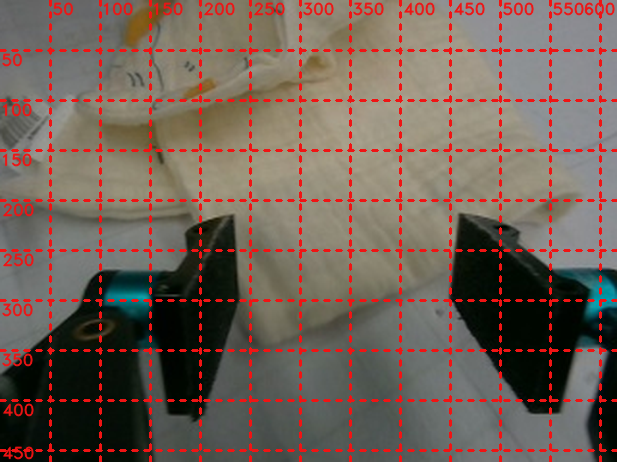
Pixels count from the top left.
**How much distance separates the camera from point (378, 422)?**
Roughly 10.7 cm.

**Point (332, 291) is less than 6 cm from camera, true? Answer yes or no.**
no

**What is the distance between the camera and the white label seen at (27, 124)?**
The depth is 14.7 cm.

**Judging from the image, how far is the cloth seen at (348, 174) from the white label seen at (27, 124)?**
It's about 11.5 cm.

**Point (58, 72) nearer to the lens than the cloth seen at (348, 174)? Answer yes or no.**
no

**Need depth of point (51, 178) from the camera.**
Close to 13.3 cm.

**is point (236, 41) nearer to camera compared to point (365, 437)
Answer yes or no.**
no

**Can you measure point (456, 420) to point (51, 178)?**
Estimated: 14.1 cm.

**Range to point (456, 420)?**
The camera is 11.0 cm from point (456, 420).

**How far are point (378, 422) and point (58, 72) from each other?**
Roughly 17.3 cm.

